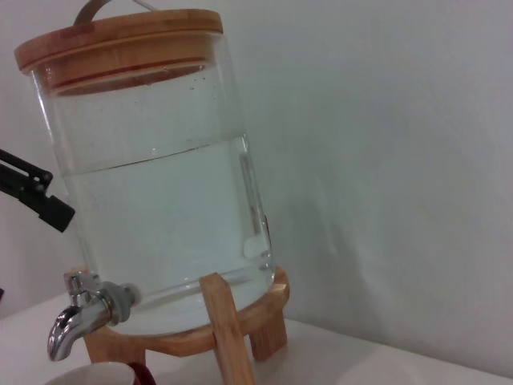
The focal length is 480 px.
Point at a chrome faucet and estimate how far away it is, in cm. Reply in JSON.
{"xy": [100, 304], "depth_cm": 35.2}
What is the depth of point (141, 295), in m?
0.36
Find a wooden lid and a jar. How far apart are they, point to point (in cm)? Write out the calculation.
Wooden lid: at (106, 32), depth: about 30.6 cm
Jar: at (136, 88), depth: about 32.6 cm
Difference across the image: about 3.3 cm
Depth difference = 32.6 - 30.6 = 2.0 cm
Straight-line distance = sqrt(difference across the image^2 + depth difference^2) = sqrt(3.3^2 + 2.0^2) = 3.9 cm
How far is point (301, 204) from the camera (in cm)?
51.0
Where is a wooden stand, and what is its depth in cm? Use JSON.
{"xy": [260, 321], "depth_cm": 36.5}
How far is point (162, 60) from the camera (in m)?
0.33
